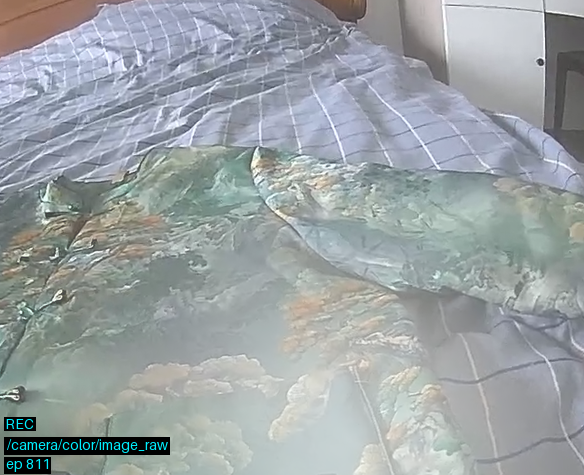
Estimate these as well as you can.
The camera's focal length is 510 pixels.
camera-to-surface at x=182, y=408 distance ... 251 mm
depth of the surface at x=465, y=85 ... 1679 mm
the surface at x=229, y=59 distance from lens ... 1297 mm
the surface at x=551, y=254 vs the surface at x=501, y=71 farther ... The surface at x=501, y=71
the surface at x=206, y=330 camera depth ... 310 mm
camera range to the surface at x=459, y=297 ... 356 mm
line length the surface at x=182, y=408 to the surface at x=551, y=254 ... 266 mm
